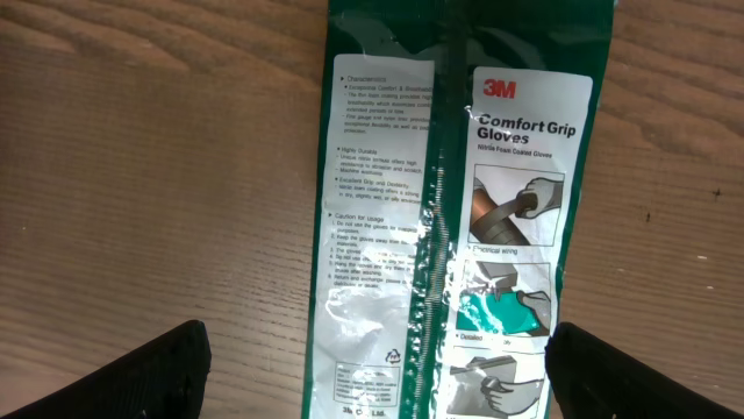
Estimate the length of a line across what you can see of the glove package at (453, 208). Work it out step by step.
Actual size ≈ 13.3 cm
Edge pixels: (318, 200), (573, 216)
Size in the image = √((573 − 318)² + (216 − 200)²) = 256 px
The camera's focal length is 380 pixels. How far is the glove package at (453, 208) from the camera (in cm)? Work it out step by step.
Depth = focal length × actual size / size in the image = 380 × 13.3 / 256 = 19.7 cm
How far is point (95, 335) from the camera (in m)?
0.213
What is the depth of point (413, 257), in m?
0.191
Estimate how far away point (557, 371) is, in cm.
9.0
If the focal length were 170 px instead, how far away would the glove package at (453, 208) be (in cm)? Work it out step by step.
Depth = focal length × actual size / size in the image = 170 × 13.3 / 256 = 8.8 cm
